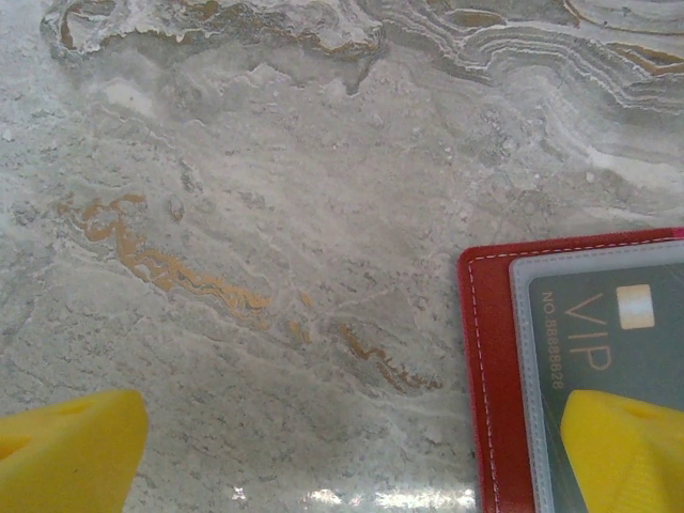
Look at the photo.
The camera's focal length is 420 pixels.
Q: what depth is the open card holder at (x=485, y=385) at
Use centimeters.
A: About 11.3 cm.
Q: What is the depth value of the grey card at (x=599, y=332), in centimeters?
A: About 11.0 cm.
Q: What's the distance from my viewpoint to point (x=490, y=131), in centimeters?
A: About 12.1 cm.
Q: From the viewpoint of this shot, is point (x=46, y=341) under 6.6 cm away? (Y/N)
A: N.
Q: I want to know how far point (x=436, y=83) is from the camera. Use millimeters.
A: About 123 mm.
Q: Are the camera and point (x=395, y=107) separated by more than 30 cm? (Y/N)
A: N.
